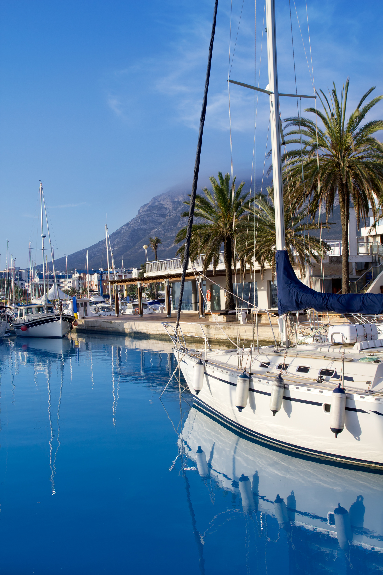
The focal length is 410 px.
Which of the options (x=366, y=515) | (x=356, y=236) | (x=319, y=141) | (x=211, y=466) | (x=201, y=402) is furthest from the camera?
(x=356, y=236)

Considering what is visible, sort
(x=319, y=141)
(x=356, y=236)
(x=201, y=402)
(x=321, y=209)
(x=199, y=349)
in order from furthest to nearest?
1. (x=356, y=236)
2. (x=321, y=209)
3. (x=319, y=141)
4. (x=199, y=349)
5. (x=201, y=402)

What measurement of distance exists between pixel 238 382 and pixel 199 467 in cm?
189

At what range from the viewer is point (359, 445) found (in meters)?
7.07

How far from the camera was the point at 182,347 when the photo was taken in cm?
1223

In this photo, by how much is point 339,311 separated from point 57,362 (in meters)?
18.6

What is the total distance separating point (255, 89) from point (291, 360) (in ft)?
21.3

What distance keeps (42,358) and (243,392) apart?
1935 cm

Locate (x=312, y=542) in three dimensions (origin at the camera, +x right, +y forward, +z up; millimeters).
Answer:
(1737, 5828, -3643)

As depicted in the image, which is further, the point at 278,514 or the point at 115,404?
the point at 115,404

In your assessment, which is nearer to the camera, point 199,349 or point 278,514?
point 278,514

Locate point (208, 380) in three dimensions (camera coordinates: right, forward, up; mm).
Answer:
(433, 10266, -2332)

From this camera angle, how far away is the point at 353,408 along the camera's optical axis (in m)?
6.91

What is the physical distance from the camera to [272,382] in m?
8.16

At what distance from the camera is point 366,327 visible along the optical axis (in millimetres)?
10328

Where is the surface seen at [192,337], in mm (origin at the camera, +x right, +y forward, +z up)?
(80, 26625, -3253)

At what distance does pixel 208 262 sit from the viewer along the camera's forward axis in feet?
86.8

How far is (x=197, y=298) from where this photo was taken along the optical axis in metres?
37.2

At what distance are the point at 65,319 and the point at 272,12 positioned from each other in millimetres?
30347

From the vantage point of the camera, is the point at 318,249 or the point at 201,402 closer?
the point at 201,402

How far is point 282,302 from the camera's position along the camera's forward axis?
30.6 ft

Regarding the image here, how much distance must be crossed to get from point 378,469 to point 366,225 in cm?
2997

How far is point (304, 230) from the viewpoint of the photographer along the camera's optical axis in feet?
84.7
